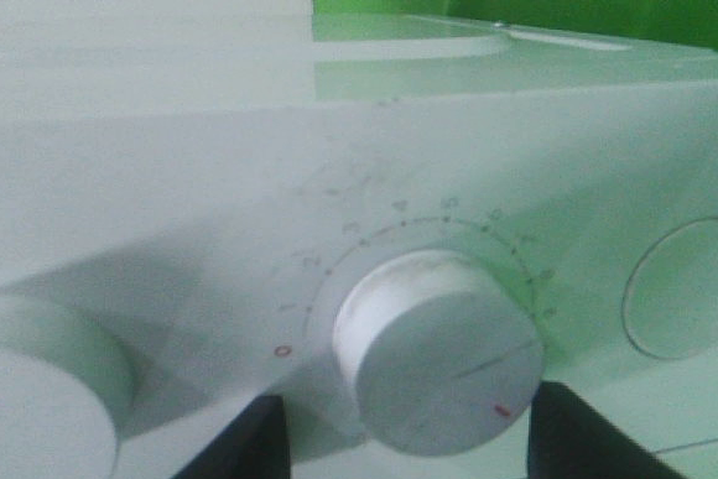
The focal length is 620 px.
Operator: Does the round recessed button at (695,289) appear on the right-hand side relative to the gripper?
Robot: yes
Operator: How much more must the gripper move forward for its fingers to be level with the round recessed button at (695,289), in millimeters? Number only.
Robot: 23
